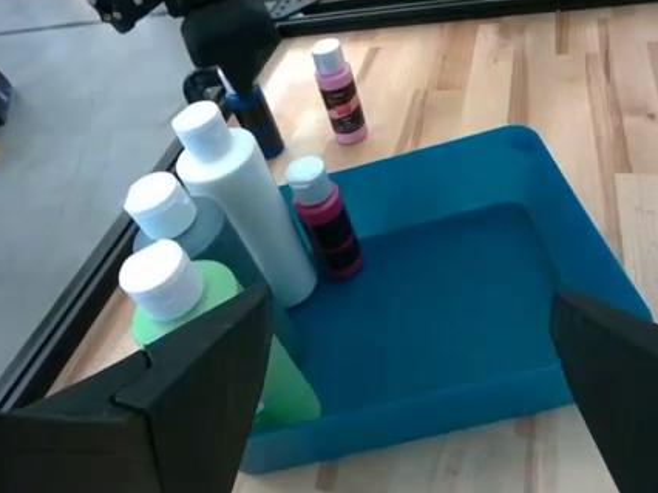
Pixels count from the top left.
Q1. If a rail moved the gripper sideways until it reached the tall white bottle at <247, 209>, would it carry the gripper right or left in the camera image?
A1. Left.

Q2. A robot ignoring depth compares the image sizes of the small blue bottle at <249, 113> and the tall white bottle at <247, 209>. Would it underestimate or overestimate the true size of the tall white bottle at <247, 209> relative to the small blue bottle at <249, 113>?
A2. Overestimate.

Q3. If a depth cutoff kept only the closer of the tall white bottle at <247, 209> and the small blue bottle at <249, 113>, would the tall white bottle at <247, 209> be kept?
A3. Yes.

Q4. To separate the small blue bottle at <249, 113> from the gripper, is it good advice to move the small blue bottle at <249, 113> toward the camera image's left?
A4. Yes.

